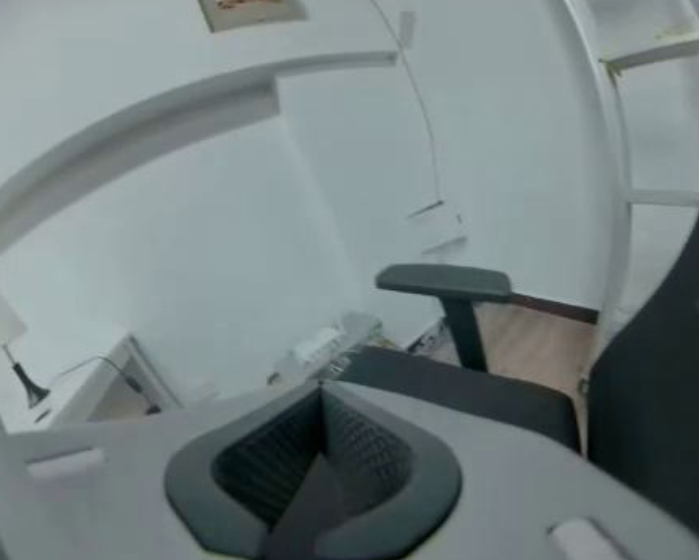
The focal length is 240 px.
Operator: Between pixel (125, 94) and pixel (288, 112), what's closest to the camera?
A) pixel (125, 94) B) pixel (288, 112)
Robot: A) pixel (125, 94)
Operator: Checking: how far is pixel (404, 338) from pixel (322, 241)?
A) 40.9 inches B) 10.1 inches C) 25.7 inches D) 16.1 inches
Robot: C) 25.7 inches
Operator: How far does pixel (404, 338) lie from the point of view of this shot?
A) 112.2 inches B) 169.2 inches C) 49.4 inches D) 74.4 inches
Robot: C) 49.4 inches
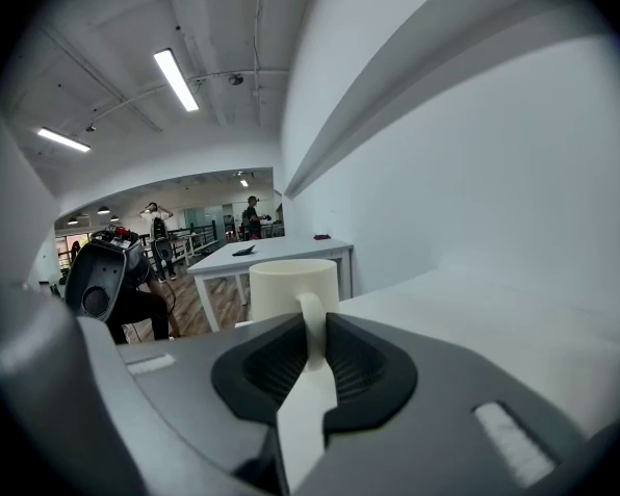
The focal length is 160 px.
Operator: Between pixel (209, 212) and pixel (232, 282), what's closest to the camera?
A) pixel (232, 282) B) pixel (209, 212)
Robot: A) pixel (232, 282)
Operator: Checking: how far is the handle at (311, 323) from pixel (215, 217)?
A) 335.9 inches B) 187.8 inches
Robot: B) 187.8 inches
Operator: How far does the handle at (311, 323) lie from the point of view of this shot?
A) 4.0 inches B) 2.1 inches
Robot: A) 4.0 inches
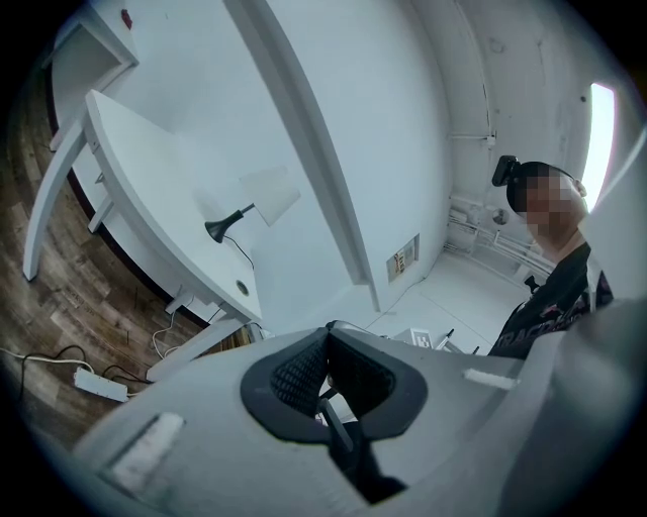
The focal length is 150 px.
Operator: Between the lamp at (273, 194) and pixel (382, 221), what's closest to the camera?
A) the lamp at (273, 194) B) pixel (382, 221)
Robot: A) the lamp at (273, 194)
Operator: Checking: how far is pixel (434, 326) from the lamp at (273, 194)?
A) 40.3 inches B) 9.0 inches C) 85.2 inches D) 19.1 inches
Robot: C) 85.2 inches
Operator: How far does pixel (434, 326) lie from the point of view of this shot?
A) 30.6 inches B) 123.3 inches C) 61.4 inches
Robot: C) 61.4 inches
